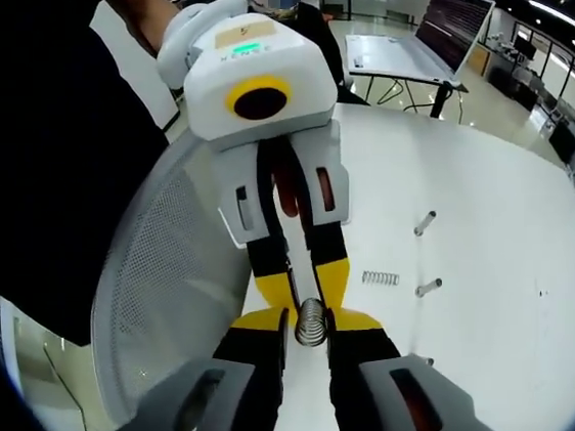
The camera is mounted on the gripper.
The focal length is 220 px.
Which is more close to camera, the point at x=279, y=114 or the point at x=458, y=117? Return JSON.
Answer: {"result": "point at x=279, y=114"}
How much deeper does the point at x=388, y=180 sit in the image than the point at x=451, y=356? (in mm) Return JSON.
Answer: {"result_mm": 170}
